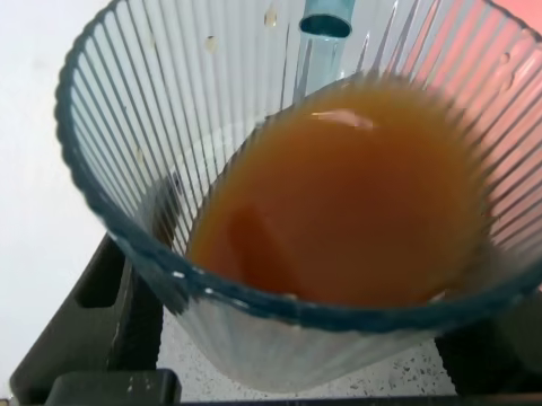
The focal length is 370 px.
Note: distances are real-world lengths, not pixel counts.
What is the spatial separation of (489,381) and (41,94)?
0.280m

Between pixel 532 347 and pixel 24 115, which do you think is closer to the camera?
pixel 532 347

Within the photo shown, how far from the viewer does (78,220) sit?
0.339 meters

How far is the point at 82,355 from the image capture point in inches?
2.59

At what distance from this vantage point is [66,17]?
0.208 meters

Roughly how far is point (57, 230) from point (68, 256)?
1.56 inches

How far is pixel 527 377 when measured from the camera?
0.067 m

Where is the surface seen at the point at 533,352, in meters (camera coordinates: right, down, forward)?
(0.049, 0.028, 0.069)

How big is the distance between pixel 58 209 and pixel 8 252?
8.6 cm

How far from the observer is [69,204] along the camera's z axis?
322 millimetres

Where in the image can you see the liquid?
[343, 197]

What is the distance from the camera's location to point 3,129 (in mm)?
250

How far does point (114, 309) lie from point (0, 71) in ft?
0.751

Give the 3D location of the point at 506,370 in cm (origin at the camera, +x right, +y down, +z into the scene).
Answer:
(4.5, 3.2, 7.1)

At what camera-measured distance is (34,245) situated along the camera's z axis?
352 millimetres

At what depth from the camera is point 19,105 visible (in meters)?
0.240
